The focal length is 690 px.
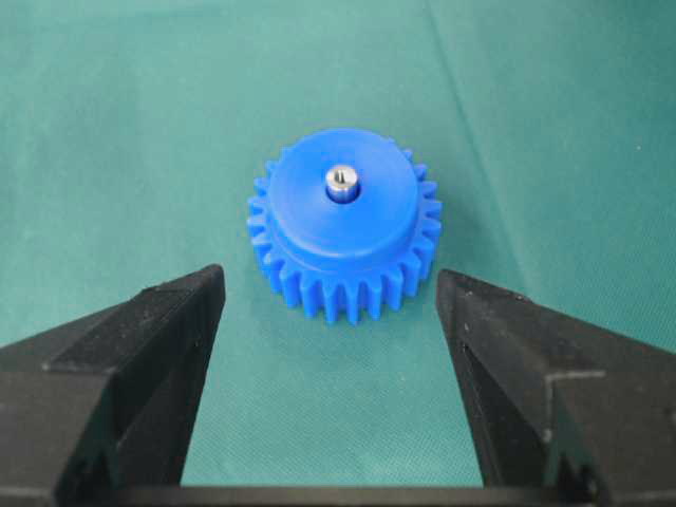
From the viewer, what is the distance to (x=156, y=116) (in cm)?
34.0

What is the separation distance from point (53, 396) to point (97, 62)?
0.312 metres

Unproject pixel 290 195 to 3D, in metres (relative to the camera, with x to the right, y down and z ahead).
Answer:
(-0.017, -0.026, 0.266)

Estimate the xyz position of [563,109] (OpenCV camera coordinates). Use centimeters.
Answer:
(11.2, -7.5, 33.4)

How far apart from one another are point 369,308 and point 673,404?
0.206 metres

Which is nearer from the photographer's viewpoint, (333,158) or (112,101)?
(333,158)

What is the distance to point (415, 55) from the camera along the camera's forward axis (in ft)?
1.155

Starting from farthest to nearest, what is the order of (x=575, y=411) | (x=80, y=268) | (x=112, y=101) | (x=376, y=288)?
(x=112, y=101) > (x=80, y=268) > (x=376, y=288) > (x=575, y=411)

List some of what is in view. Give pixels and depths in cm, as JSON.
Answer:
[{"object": "gear", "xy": [342, 224], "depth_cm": 25.9}, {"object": "hub", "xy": [340, 180], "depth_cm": 26.6}]

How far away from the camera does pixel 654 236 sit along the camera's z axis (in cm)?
30.2

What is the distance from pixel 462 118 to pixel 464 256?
75mm

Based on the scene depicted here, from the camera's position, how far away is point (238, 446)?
268mm

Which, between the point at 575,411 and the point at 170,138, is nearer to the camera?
the point at 575,411

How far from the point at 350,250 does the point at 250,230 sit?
0.049 metres

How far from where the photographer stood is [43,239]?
31.1cm

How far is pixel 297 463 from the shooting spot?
26.4cm

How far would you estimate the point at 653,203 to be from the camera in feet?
1.014

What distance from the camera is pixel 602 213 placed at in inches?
12.11
